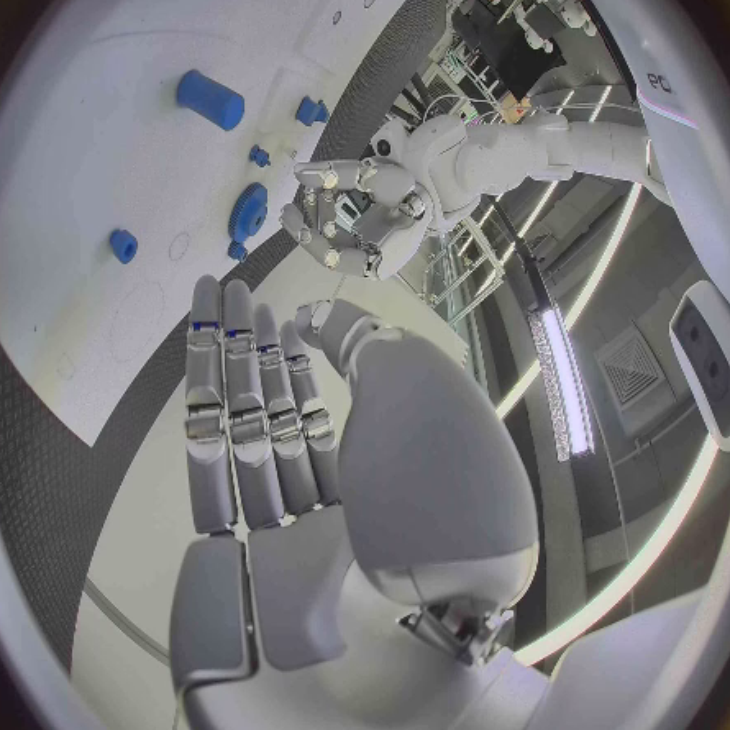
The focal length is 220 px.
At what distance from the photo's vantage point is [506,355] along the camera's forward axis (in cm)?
212.1

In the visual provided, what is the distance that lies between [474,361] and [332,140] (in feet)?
7.628

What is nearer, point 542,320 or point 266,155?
point 266,155

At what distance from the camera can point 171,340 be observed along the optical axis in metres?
0.217

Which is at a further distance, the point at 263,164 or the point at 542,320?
the point at 542,320

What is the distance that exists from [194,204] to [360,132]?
0.485m

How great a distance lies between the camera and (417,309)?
131.2cm

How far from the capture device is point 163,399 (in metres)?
0.250

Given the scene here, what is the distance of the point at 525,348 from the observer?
1.950 metres

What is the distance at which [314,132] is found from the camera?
24.8cm

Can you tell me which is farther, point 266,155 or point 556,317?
point 556,317

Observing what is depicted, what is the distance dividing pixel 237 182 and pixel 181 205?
75 millimetres

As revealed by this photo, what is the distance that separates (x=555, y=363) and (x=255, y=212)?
2.491ft

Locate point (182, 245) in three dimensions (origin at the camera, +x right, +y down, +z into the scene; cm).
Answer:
(-16.5, -8.9, 14.9)

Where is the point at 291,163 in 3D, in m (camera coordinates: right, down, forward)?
(-0.104, -0.232, 0.256)

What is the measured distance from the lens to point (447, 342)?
1.328 meters

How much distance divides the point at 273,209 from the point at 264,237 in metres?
0.050

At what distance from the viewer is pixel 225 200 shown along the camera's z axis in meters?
0.176

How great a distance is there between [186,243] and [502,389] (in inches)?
98.55

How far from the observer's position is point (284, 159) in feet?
0.768

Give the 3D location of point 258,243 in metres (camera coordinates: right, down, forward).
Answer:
(-0.180, -0.166, 0.329)
